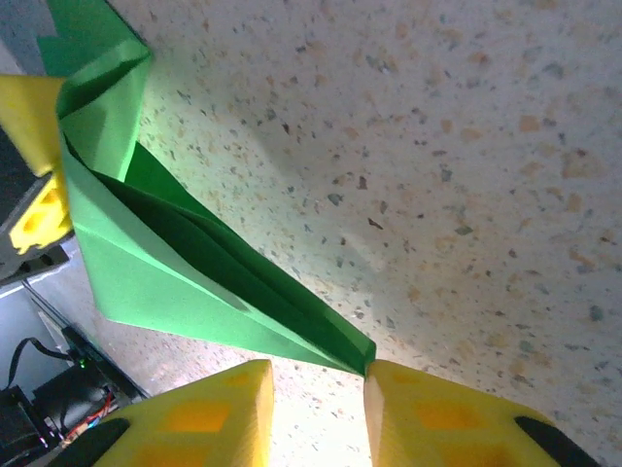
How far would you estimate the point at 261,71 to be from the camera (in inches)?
3.60

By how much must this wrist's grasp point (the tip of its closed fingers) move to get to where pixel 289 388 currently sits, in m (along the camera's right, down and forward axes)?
(-0.011, 0.028, 0.064)

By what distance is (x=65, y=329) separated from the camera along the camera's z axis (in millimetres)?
499

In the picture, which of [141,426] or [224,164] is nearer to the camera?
[141,426]

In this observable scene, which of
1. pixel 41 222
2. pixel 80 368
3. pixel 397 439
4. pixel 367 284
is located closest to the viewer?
pixel 397 439

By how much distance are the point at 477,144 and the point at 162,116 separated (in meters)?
0.104

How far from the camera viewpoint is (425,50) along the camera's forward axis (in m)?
0.066

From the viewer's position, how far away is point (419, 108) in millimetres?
71

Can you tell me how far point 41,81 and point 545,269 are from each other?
152 millimetres

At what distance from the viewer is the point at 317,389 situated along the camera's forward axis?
14.2 cm

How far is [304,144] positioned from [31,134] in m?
0.089

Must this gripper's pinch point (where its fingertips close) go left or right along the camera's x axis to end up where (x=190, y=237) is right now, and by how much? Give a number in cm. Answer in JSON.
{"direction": "left", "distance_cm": 3.2}

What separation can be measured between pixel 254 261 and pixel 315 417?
8.9 cm

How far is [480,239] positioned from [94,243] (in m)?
0.100

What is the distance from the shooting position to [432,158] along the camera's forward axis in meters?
0.073

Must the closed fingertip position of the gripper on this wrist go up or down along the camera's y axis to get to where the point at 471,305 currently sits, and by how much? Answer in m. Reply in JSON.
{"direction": "up", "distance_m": 0.020}

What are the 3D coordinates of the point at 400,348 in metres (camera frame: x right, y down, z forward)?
(0.024, 0.030, 0.103)

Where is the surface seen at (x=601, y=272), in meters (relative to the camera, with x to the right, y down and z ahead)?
(0.048, 0.006, 0.063)

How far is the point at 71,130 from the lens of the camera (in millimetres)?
107

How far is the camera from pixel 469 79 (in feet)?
0.207

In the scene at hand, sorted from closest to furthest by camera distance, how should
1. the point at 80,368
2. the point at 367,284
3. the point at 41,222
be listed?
the point at 367,284 → the point at 41,222 → the point at 80,368

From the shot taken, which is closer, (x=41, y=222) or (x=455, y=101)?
(x=455, y=101)

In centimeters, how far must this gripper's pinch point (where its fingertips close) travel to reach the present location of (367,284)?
2.7

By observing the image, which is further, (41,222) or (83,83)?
(41,222)

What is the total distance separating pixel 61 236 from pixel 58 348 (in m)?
0.649

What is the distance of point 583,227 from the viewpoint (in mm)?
62

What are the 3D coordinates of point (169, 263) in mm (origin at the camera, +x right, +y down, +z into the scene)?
(-35, 6, 93)
